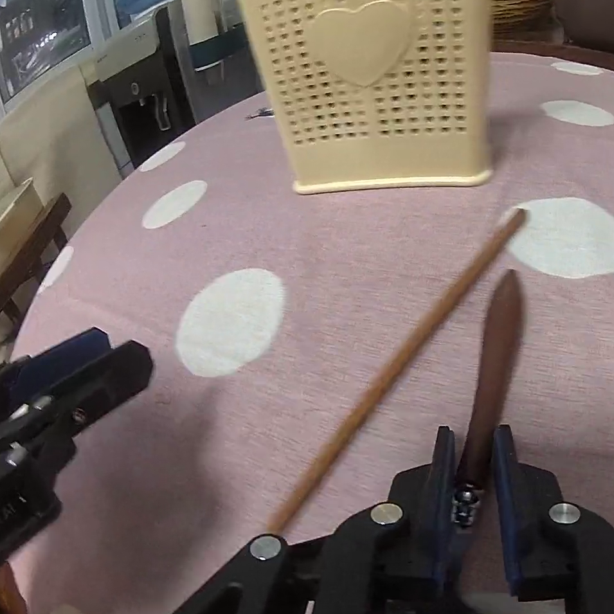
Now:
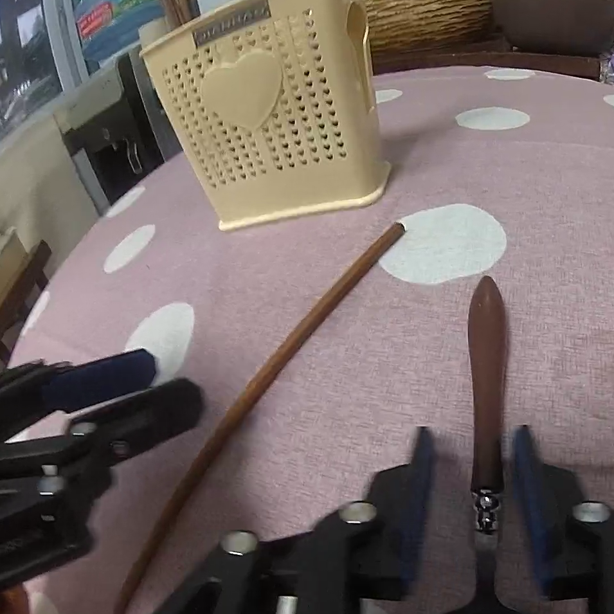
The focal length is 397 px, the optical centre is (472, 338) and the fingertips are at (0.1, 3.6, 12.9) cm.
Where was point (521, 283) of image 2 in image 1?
out of view
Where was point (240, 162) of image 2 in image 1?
[337, 120]
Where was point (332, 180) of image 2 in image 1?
[442, 154]
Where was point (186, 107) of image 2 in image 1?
[282, 49]
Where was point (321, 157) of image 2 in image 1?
[436, 127]
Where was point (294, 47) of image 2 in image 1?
[431, 5]
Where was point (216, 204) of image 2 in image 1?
[297, 163]
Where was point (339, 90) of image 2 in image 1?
[472, 60]
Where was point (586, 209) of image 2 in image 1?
out of view
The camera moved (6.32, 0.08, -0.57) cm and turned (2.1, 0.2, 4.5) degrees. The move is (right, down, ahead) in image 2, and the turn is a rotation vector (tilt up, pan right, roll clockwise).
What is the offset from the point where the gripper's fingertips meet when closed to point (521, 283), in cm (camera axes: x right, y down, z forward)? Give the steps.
Same point in image 1: out of view, so can't triangulate
Estimated depth: about 18.5 cm
Right of the camera = (x - centre x) * depth / focal length = (521 - 472) * 18.5 / 397 = 2.3 cm
Down from the camera = (y - centre y) * depth / focal length = (283 - 338) * 18.5 / 397 = -2.6 cm
Offset = (right, down, depth) - fingertips = (2.3, -2.6, 18.5) - (0.1, 3.6, 12.9) = (2.2, -6.2, 5.6) cm
Is that point where the fingertips would close? no
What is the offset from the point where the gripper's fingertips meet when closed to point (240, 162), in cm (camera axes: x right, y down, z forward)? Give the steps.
Same point in image 1: (337, 120)
Lens distortion: too large to triangulate
Estimated depth: about 21.0 cm
Right of the camera: about -15.4 cm
Down from the camera: about -11.6 cm
Offset = (right, down, depth) - fingertips = (-15.4, -11.6, 21.0) - (0.1, 3.6, 12.9) = (-15.5, -15.2, 8.1) cm
Is that point where the fingertips would close? no
